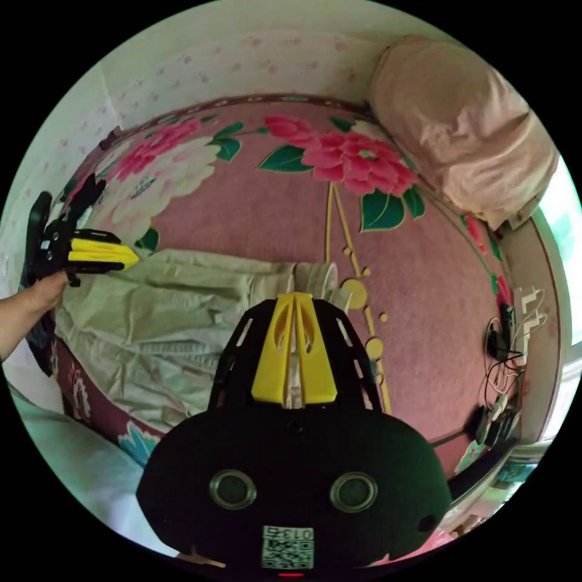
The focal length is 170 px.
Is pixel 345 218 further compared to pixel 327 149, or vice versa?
pixel 327 149

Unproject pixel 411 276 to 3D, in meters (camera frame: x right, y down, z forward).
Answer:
(0.247, -0.042, 0.305)

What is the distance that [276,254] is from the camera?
0.991 feet

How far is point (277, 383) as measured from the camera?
6.3 cm

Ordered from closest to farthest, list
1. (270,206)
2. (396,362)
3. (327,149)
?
(396,362), (270,206), (327,149)

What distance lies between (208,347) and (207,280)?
11.0 centimetres

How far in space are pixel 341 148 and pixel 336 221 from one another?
1.232ft

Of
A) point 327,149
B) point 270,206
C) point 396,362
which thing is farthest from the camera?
point 327,149

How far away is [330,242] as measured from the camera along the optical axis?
31.7cm

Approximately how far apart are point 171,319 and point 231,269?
5.27 inches

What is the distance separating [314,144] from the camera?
0.440 m

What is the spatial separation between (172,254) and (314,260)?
278mm

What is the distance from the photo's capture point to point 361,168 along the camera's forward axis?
1.346ft

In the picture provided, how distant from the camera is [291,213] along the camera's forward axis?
33.4 centimetres

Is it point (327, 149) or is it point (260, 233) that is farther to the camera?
point (327, 149)

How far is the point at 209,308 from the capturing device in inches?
10.04

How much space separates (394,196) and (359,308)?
361 millimetres

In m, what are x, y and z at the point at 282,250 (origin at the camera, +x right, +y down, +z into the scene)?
(-0.020, -0.085, 0.306)

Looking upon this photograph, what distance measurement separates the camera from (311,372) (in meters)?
0.068

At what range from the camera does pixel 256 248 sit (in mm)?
304

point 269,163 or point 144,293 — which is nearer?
point 144,293

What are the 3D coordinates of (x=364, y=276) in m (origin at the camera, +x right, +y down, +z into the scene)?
(0.132, -0.036, 0.298)

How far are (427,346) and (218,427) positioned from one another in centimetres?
36.2
